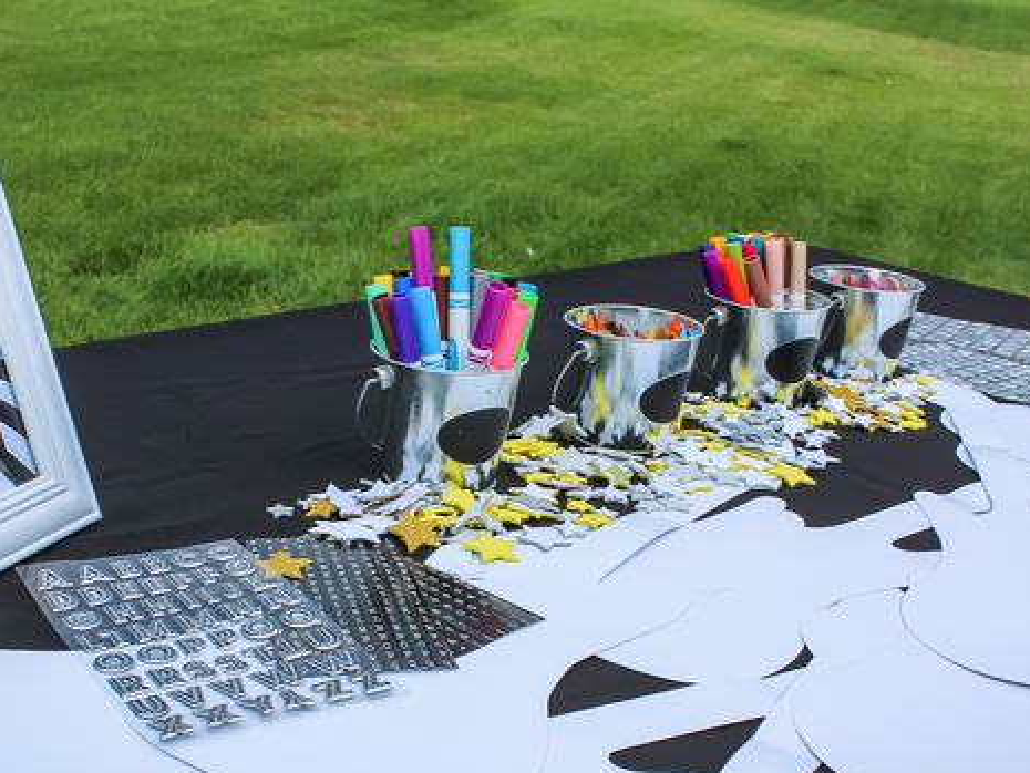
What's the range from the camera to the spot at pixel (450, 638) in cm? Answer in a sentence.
The range from the camera to the spot at pixel (450, 638) is 80.9 centimetres.

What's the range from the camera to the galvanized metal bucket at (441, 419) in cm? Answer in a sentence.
The range from the camera to the galvanized metal bucket at (441, 419) is 95.6 centimetres.

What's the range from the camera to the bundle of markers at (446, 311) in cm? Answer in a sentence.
The range from the camera to the bundle of markers at (446, 311) is 101.3 centimetres.

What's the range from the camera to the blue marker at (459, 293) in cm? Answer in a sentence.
The range from the camera to the blue marker at (459, 293) is 98.8 centimetres.

